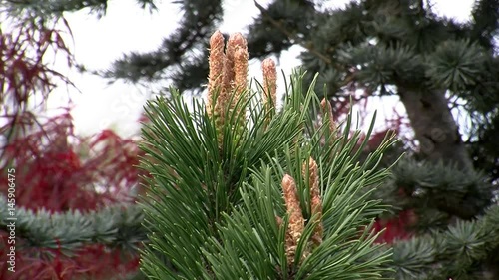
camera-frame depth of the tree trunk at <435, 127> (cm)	290.0
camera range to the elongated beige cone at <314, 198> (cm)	83.1
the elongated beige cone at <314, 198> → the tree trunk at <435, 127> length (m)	2.111
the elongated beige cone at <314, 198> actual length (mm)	62
